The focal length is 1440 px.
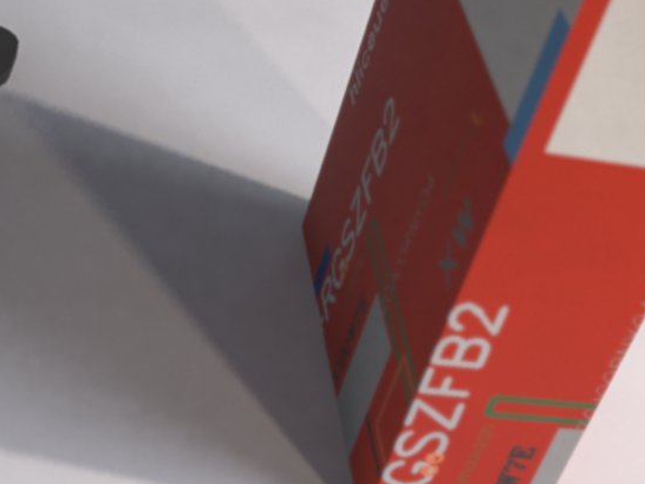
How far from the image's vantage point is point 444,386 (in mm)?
266

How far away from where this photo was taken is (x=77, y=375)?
0.989 ft

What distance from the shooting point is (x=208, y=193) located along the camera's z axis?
1.192ft

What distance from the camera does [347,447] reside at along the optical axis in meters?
0.30

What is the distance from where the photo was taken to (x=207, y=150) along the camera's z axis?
0.38 metres

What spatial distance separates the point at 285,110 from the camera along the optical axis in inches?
15.86

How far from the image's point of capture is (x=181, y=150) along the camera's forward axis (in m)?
0.38
